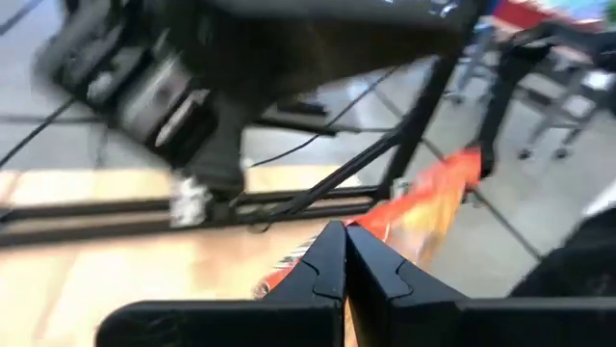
Work out how far point x=242, y=37 is from the camera's viewpoint. Answer in cm.
10.8 centimetres

Point x=375, y=42 — depth (cm)?
9.8 centimetres

Give me the depth of point x=448, y=264. Answer in cm.
180.9 centimetres

Judging from the image, how far is point x=375, y=42 from point x=552, y=193 (cm)?
332.9 centimetres

Say whether point x=552, y=193 sits closer to the lens than point x=9, y=190 does.
no

